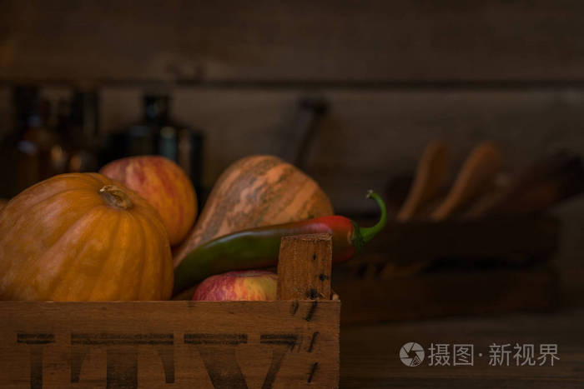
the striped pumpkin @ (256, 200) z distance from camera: 86 cm.
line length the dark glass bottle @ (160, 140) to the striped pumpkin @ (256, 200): 35 cm.
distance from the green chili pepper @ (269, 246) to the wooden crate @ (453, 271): 37 cm.
